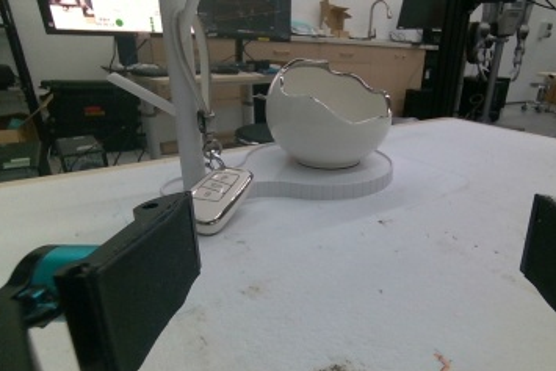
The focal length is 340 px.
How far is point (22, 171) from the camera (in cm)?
115.2
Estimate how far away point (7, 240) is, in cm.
24.0
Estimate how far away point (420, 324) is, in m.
0.182
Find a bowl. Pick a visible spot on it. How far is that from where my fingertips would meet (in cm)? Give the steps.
Where the fingertips would meet: at (354, 210), depth: about 11.4 cm
Bowl: at (328, 115), depth: about 31.3 cm
Ahead = object depth - fingertip depth = 31.3 - 11.4 = 19.9 cm
Right of the fingertips: about -0.8 cm
Down from the fingertips: about -7.5 cm
Distance = sqrt(ahead^2 + right^2 + down^2) = sqrt(19.9^2 + (-0.8)^2 + (-7.5)^2) = 21.3 cm
